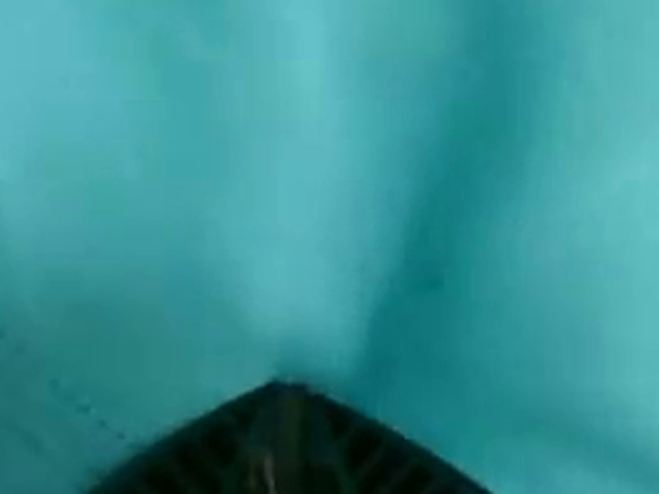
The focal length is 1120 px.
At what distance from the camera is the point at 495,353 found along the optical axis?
0.404 ft

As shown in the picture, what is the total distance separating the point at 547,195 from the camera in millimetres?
118

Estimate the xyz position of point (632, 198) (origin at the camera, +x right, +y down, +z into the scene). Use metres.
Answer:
(0.032, -0.005, 0.117)

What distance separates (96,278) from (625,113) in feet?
0.191

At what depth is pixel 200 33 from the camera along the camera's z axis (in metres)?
0.113

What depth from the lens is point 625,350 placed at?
4.75 inches

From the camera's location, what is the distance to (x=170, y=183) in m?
0.118

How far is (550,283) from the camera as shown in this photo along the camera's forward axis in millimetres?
120

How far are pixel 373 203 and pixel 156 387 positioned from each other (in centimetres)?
3.2

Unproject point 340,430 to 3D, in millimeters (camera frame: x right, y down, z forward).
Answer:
(1, 19, 119)

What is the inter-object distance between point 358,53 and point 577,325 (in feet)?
0.123

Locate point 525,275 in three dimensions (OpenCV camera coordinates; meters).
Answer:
(0.021, 0.003, 0.120)

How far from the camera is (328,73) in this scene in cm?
11.5

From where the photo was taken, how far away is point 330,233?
0.120 metres

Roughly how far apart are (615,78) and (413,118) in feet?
0.068

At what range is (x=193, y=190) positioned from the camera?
119 millimetres
